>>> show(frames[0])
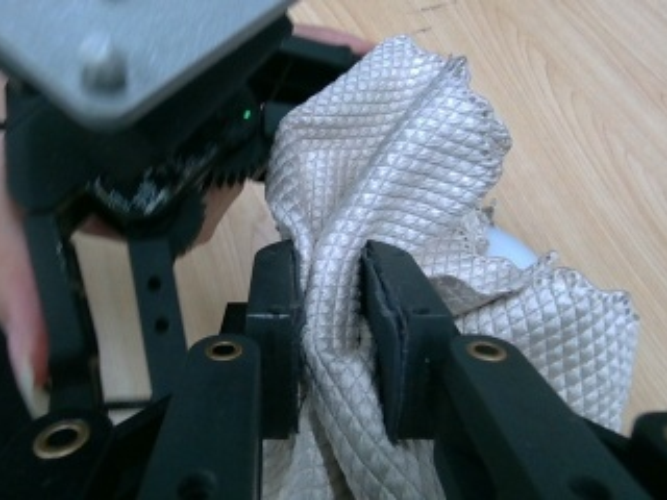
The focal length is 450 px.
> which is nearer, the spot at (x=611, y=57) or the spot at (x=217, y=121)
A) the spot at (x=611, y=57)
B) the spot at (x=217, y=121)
B
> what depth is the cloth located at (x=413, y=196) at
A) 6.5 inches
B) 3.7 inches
B
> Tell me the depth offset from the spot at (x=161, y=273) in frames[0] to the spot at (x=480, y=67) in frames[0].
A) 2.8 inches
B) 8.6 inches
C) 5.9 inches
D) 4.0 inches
B
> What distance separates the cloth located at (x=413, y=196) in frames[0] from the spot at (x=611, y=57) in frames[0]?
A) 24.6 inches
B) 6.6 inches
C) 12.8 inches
C
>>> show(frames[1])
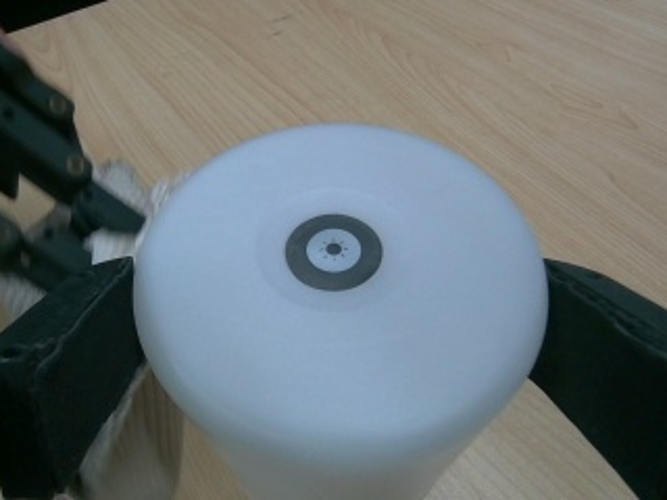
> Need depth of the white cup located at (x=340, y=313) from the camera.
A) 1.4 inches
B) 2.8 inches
B
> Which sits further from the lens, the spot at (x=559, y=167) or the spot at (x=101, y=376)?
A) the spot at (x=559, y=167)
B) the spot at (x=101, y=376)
A
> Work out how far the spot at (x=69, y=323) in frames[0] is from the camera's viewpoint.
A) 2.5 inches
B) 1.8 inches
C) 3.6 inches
C
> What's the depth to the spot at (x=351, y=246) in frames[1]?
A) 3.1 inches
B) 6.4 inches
A
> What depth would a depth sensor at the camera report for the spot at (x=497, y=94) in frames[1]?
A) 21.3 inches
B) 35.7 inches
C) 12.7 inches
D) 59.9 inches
C
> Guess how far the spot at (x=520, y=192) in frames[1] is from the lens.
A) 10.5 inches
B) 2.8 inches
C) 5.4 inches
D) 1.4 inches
A
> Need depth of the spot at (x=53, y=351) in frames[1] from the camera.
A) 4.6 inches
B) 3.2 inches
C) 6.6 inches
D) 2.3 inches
D
